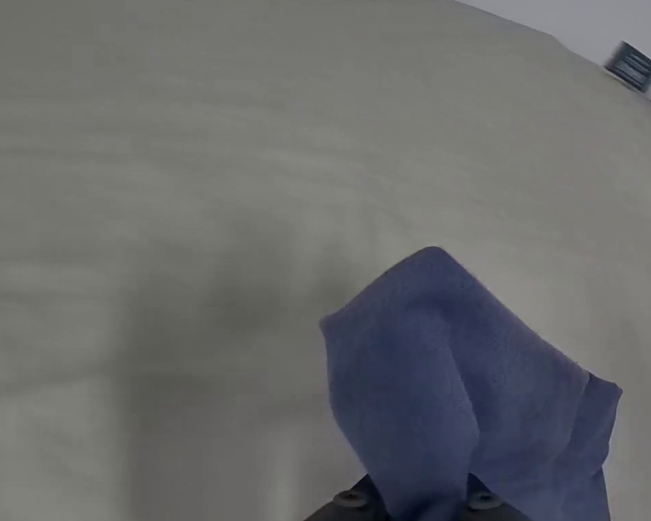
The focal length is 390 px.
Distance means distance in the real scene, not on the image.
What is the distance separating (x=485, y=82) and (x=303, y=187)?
0.361m

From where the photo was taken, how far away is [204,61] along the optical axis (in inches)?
14.39

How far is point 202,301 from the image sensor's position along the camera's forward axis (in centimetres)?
22.8

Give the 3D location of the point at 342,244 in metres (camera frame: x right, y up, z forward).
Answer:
(0.012, 0.011, 0.269)

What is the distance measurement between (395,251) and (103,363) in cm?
20.4

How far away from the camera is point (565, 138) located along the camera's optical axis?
45.0cm

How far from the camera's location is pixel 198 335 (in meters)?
0.217

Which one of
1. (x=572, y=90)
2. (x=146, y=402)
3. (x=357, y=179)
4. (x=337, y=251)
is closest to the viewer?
(x=146, y=402)

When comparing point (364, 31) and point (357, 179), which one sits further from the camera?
point (364, 31)

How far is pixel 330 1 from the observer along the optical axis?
541mm

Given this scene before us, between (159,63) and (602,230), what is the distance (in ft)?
1.669

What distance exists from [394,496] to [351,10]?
2.083 feet

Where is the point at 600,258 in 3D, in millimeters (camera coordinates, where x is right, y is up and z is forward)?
(276, 9, 323)

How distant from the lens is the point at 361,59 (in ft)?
1.401

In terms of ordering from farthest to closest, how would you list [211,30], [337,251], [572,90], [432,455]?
[572,90], [211,30], [337,251], [432,455]

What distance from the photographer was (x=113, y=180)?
265mm

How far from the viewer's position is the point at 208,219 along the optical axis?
261 millimetres

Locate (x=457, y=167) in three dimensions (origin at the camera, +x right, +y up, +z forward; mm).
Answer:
(121, 90, 344)

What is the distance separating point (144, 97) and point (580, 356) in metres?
0.438

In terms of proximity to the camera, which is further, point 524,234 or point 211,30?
point 211,30

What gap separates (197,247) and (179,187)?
55 mm

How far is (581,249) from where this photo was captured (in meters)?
0.322
